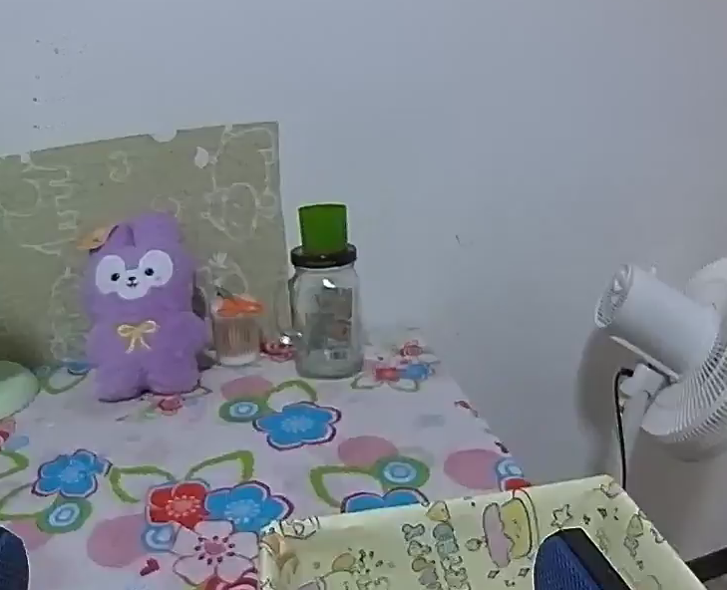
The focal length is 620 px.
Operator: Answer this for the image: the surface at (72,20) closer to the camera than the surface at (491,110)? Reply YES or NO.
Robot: YES
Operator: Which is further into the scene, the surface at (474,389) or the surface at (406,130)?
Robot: the surface at (474,389)
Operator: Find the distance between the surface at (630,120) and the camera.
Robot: 82.4 cm
